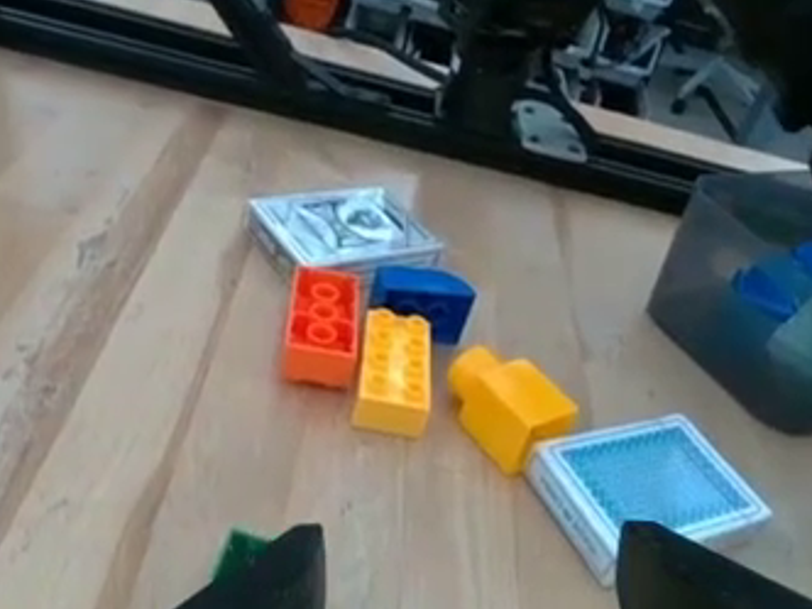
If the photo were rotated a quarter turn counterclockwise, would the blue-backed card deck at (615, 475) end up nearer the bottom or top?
Top
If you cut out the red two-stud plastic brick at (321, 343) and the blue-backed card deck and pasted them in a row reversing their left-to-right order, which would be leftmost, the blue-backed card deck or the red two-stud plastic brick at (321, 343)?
The blue-backed card deck
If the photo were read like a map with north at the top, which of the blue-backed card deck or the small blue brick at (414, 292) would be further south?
The blue-backed card deck
